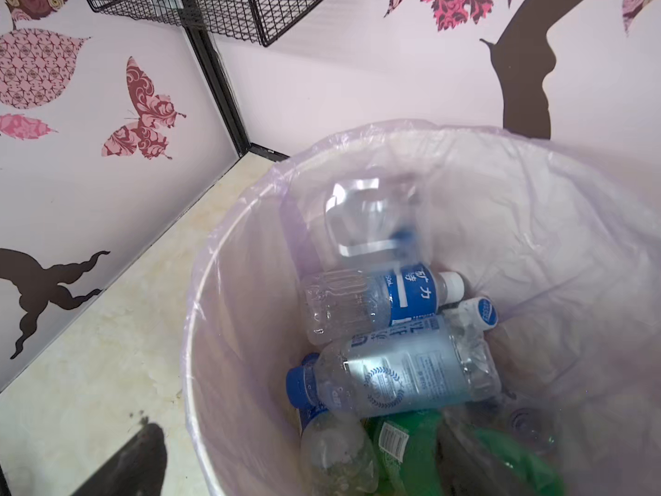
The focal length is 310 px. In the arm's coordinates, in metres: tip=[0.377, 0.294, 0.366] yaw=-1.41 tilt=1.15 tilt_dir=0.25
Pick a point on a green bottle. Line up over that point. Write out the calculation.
Green bottle: at (402, 435)
Where the gripper would land: (345, 485)
Offset right in the image ≈ 0.044 m
Offset up in the image ≈ 0.024 m
Image right, in the arm's axes = (cos(yaw), sin(yaw)) = (cos(-1.41), sin(-1.41)) = (0.160, -0.987)
Image up, in the arm's axes = (-sin(yaw), cos(yaw)) = (0.987, 0.160)
Move = offset right × image right + offset up × image up = 0.044 × (0.160, -0.987) + 0.024 × (0.987, 0.160) = (0.031, -0.040) m
Target = tip + move = (0.377, 0.294) + (0.031, -0.040) = (0.408, 0.254) m
Length of the move = √(0.031² + (-0.040)²) = 0.051 m
Lined up before the move (within 0.02 m)? 0.051 ≥ 0.02, so no
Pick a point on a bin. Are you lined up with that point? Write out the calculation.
Bin: at (621, 336)
Where the gripper would land: (345, 485)
Offset right in the image ≈ 0.177 m
Offset up in the image ≈ 0.059 m
Image right, in the arm's axes = (cos(yaw), sin(yaw)) = (cos(-1.41), sin(-1.41)) = (0.160, -0.987)
Image up, in the arm's axes = (-sin(yaw), cos(yaw)) = (0.987, 0.160)
Move = offset right × image right + offset up × image up = 0.177 × (0.160, -0.987) + 0.059 × (0.987, 0.160) = (0.087, -0.165) m
Target = tip + move = (0.377, 0.294) + (0.087, -0.165) = (0.464, 0.129) m
Length of the move = √(0.087² + (-0.165)²) = 0.187 m
Lined up (within 0.02 m)? 0.187 ≥ 0.02, so no
